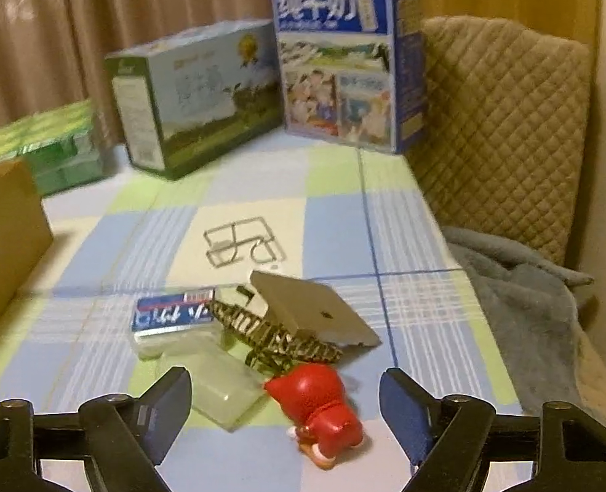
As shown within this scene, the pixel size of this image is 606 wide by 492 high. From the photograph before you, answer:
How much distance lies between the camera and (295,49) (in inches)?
27.80

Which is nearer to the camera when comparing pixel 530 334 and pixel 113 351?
pixel 113 351

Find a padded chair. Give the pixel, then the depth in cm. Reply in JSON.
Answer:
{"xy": [496, 118], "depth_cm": 76.6}

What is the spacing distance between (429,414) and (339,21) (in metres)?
0.656

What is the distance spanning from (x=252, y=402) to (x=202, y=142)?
488 millimetres

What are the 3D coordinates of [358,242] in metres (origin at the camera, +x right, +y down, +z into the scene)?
(0.062, -0.004, 0.514)

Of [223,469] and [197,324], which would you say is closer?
[223,469]

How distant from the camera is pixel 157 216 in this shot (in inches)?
23.75

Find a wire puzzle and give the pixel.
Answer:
[241,241]

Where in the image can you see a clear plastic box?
(226, 386)

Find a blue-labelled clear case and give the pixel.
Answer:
(175, 321)

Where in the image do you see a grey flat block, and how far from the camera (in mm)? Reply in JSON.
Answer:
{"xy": [318, 312], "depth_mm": 372}

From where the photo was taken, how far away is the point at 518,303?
0.727m

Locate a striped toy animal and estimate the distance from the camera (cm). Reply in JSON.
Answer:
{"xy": [275, 336], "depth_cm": 35.7}

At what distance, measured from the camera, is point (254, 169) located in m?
0.697

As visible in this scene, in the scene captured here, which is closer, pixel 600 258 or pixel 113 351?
pixel 113 351

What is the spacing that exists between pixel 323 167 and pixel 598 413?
0.574 metres

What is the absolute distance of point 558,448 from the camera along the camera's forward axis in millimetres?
66

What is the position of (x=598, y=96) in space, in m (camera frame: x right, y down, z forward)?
(0.611, -0.314, 0.775)

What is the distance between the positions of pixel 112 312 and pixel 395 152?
1.543 ft

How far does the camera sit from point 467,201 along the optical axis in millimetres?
842

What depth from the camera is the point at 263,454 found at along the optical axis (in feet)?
0.985

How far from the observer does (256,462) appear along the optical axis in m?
0.295
